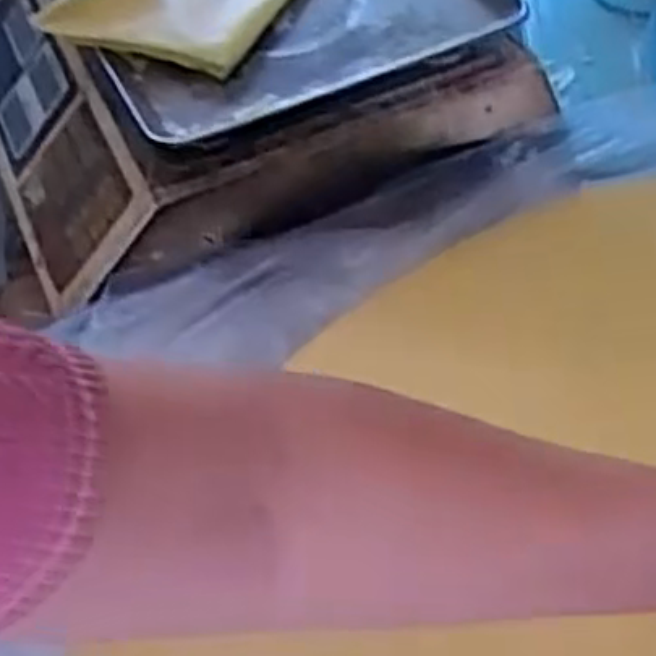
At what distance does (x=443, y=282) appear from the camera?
1.913 feet

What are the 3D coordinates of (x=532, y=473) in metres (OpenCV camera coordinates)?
(0.071, 0.051, 0.373)

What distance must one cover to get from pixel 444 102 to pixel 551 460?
1.018ft

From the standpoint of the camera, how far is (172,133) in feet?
1.95

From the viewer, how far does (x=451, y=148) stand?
2.158ft

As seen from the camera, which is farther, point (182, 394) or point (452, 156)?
point (452, 156)

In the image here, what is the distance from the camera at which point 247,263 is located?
615 mm

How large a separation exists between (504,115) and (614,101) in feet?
0.23

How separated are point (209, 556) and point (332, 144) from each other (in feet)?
1.17

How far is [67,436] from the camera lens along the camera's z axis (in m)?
0.27

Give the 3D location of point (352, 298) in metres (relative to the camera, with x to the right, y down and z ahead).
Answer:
(0.014, -0.017, 0.604)

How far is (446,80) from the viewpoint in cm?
63.3

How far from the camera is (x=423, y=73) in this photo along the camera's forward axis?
0.62 meters

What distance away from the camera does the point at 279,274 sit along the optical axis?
2.004 ft

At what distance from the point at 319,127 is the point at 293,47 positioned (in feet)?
0.19

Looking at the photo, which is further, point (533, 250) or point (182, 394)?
point (533, 250)

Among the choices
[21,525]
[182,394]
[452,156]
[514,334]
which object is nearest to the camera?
[21,525]

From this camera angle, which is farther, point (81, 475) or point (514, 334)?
point (514, 334)

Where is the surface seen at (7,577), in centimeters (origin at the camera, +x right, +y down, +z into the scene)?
(-7.9, 6.2, 27.5)

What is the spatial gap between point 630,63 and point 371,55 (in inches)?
8.47

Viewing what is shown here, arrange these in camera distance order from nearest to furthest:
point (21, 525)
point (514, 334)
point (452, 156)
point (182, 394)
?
point (21, 525)
point (182, 394)
point (514, 334)
point (452, 156)

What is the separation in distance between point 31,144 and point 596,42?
401 mm

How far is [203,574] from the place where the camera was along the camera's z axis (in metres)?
0.34
